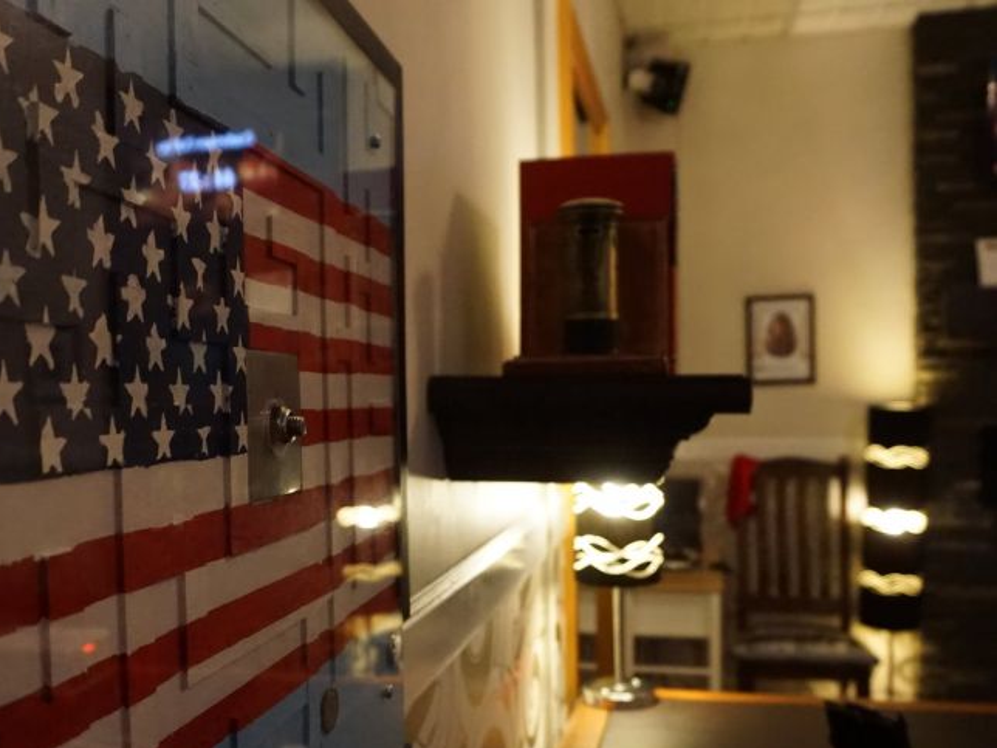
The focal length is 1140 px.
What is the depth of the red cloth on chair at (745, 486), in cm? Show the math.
Edge pixels: (744, 454), (734, 526)
Physical size: about 30.7 cm
Size in the image = sqrt((744 - 734)^2 + (526 - 454)^2) = 73 px
Depth = focal length * physical size / size in the image = 1140 * 30.7 / 73 = 479.4 cm
